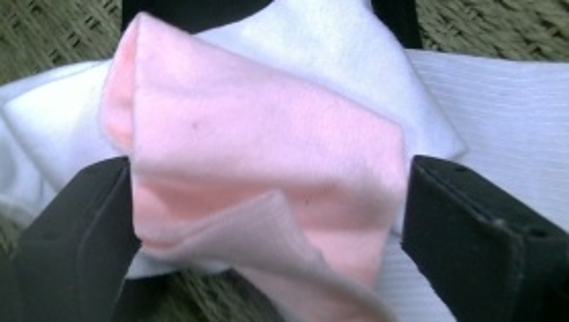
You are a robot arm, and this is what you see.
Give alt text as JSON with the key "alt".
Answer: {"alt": "Pink fabric between two black gripper fingers, with white fabric and a woven surface behind it"}
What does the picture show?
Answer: A folded piece of soft pink fabric sits between two black gripper fingers, above white fabric and a brownish woven surface.
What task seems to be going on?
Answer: The gripper seems to be picking up or placing a piece of pink fabric.
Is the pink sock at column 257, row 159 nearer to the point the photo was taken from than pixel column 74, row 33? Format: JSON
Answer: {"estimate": true}
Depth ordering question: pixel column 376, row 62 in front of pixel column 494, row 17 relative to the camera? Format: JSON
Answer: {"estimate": true}
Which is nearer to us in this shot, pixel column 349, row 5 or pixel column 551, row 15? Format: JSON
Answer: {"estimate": "pixel column 349, row 5"}
